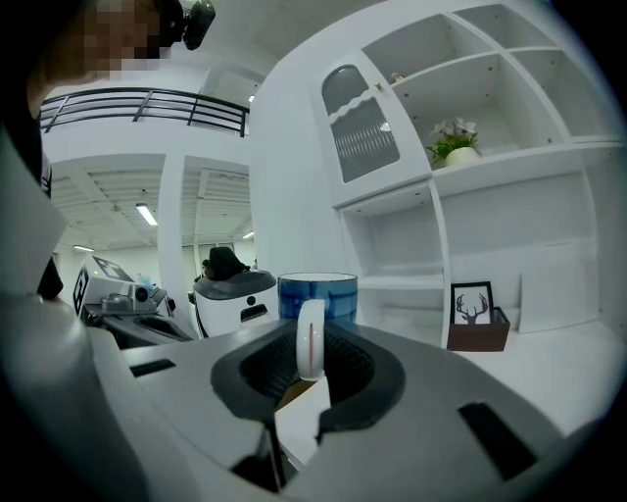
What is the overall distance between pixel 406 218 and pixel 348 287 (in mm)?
542

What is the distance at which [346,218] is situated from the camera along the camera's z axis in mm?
471

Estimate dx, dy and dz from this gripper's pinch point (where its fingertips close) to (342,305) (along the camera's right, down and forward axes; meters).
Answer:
(0.030, -0.006, 0.009)

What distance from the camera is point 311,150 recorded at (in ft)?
2.936

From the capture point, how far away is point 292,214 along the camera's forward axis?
1.077m

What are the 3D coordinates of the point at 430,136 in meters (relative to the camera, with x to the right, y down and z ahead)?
(0.377, -0.363, 0.339)

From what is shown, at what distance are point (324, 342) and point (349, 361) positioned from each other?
0.023 meters

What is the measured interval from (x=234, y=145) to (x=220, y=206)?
174.5 cm

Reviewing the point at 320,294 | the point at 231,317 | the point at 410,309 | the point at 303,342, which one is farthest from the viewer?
the point at 231,317

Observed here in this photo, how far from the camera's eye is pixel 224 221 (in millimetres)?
3840

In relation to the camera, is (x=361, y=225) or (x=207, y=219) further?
(x=207, y=219)

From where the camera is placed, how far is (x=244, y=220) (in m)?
4.110

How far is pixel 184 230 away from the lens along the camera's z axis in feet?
12.022

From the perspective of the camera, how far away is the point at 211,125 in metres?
1.605

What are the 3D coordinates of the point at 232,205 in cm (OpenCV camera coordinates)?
(-185.9, -97.4, 304.3)

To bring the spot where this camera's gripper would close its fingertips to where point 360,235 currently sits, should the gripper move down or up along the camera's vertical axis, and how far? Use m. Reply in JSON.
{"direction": "up", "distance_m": 0.098}

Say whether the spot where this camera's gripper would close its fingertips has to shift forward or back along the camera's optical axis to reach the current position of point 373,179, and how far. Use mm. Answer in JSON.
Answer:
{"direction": "forward", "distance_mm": 259}

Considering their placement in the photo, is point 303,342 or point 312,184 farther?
point 312,184

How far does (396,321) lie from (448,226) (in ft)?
1.410

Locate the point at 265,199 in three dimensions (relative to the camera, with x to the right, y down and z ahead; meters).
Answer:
(-0.492, -0.484, 1.389)

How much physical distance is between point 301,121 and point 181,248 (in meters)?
1.573

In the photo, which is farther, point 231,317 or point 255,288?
point 255,288

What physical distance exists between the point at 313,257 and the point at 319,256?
6.2cm

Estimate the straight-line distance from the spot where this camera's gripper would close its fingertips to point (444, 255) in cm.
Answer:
34.9

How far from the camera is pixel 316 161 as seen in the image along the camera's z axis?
34.14 inches

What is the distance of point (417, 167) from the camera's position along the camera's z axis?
0.282 meters

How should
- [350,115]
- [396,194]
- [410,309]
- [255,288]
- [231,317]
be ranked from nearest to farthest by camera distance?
[396,194], [350,115], [410,309], [231,317], [255,288]
